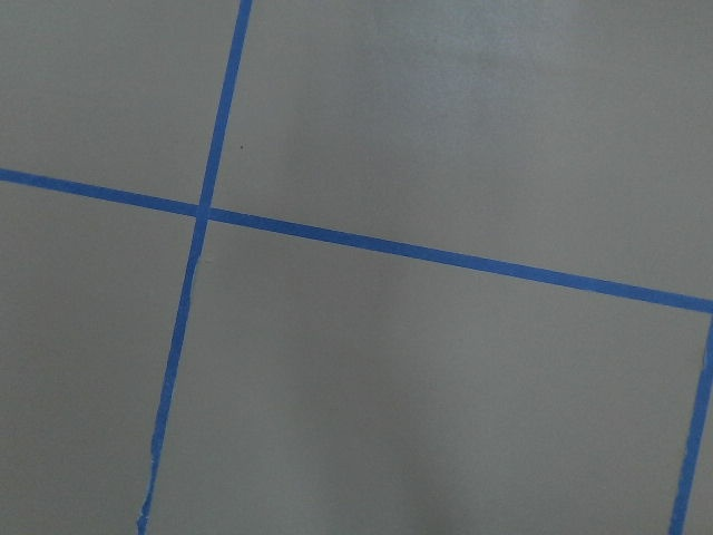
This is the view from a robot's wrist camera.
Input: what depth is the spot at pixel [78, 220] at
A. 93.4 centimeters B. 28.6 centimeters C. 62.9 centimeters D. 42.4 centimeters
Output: D. 42.4 centimeters
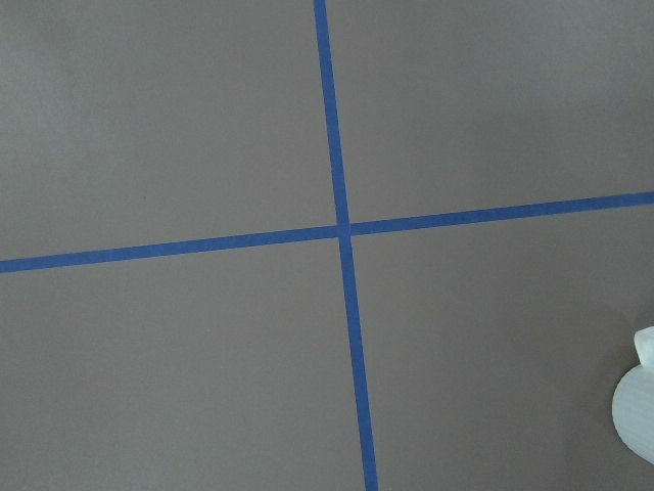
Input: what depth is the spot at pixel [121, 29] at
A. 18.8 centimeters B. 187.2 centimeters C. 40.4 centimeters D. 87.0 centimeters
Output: C. 40.4 centimeters
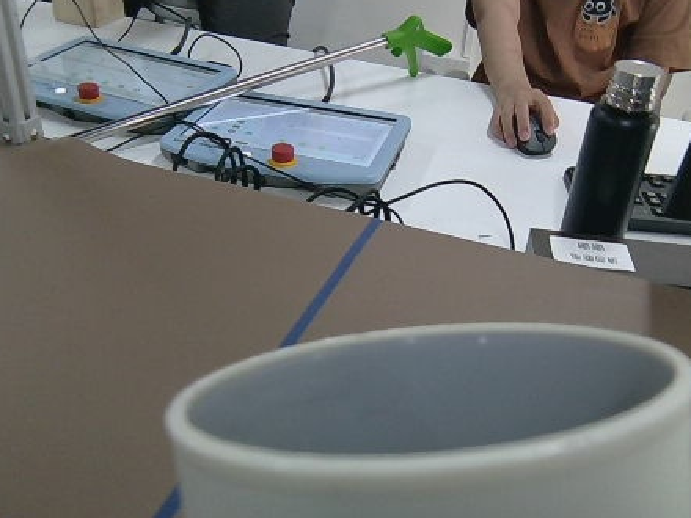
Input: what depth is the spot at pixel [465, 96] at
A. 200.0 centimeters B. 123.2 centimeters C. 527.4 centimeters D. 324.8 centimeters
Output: B. 123.2 centimeters
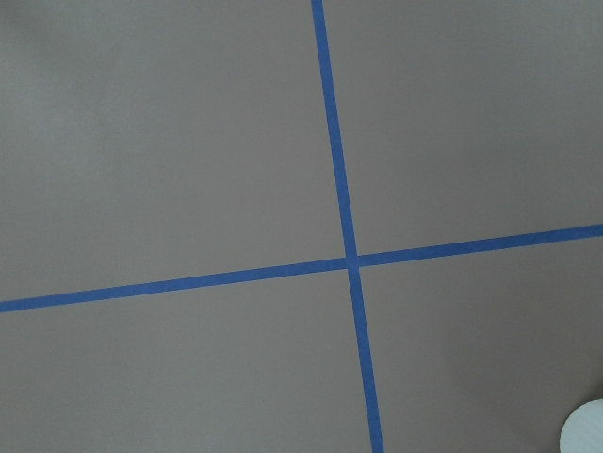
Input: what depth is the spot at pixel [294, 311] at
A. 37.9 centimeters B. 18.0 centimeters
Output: A. 37.9 centimeters
